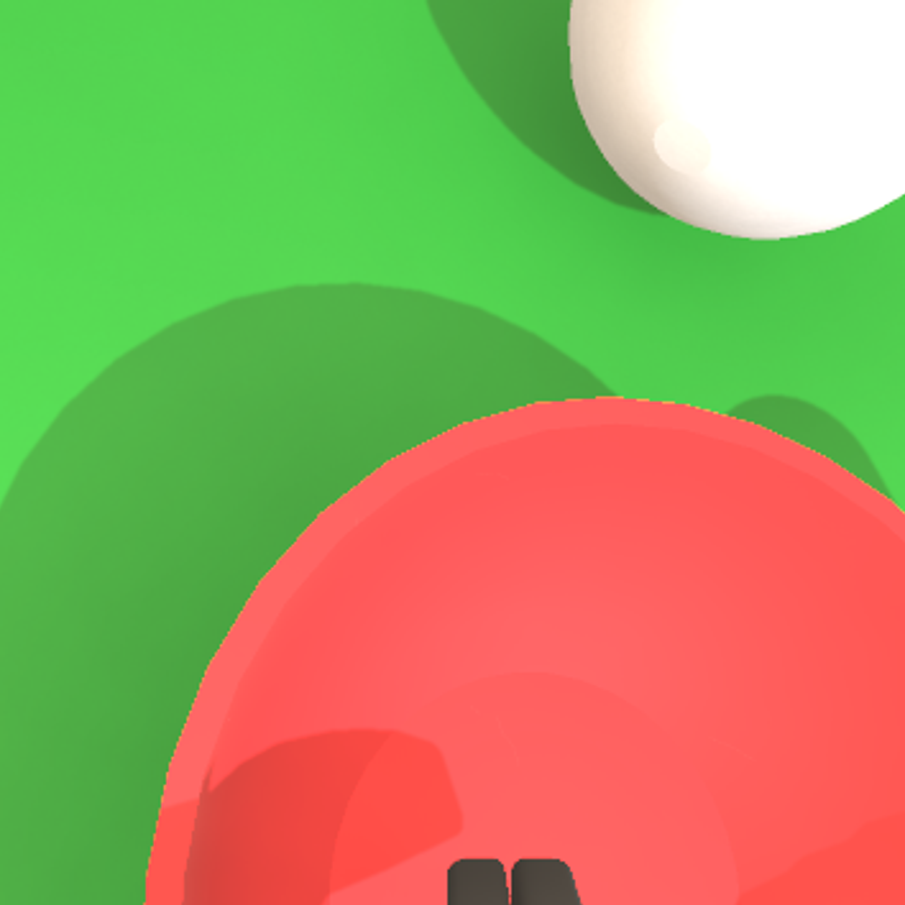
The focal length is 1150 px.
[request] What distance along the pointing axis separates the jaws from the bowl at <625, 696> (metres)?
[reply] It's 0.028 metres.
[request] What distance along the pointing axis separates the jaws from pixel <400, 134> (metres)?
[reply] It's 0.072 metres.
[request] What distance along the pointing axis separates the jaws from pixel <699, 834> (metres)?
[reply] It's 0.021 metres.
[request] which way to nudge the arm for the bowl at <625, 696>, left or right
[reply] Right for the bowl at <625, 696>.
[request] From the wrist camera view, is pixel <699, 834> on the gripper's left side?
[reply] No
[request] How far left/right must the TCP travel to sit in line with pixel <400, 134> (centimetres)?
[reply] Roughly 1.3 centimetres to the left for pixel <400, 134>.
